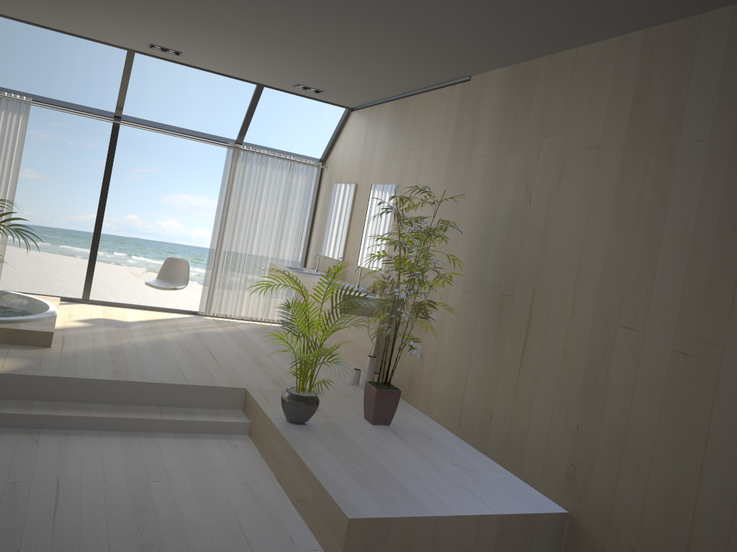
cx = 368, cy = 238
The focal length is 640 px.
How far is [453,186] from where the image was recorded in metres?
5.21

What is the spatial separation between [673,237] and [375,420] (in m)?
2.36

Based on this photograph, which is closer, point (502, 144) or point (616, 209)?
point (616, 209)

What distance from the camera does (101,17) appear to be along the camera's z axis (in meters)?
5.47

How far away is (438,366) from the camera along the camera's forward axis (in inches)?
196

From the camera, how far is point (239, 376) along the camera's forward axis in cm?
517

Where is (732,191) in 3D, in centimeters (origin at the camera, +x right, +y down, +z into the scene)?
(170, -22, 297)

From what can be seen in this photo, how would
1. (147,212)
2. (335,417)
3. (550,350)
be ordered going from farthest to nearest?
1. (147,212)
2. (335,417)
3. (550,350)

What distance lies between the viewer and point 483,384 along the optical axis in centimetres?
444

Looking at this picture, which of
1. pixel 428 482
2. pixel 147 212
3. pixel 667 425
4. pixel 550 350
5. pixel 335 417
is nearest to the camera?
pixel 667 425

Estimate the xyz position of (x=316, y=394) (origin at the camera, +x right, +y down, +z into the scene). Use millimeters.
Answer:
(-351, 1053, 4285)

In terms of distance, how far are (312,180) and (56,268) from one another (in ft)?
36.5

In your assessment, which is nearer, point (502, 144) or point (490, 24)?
point (490, 24)

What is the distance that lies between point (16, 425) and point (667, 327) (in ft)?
12.7

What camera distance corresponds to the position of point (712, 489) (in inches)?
111

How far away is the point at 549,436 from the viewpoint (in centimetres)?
378

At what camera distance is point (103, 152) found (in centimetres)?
1650

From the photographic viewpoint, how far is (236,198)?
301 inches

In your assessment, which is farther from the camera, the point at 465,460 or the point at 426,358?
the point at 426,358

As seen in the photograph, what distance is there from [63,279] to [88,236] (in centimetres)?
127

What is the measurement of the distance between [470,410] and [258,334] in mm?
3257

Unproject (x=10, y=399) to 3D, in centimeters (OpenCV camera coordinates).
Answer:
(-237, 107, 422)

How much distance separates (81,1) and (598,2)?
13.0 feet
